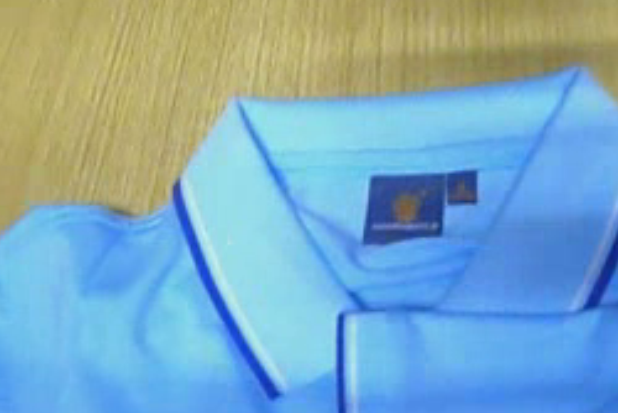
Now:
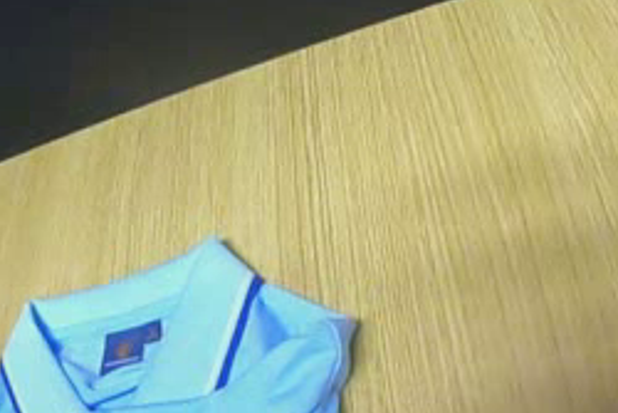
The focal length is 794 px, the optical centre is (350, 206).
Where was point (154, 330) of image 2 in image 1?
[465, 185]
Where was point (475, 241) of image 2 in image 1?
out of view
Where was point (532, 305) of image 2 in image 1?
out of view
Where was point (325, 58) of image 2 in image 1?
out of view
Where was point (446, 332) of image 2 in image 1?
out of view
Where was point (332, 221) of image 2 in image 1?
out of view
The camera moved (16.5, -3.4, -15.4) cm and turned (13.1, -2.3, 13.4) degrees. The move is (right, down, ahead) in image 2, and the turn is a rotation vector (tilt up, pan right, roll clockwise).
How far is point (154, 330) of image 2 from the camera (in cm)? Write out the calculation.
Same point in image 1: (465, 185)
Lens distortion: too large to triangulate
Estimated depth ≈ 42.4 cm
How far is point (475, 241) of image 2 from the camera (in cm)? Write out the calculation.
Same point in image 1: out of view, so can't triangulate
Estimated depth ≈ 38.8 cm
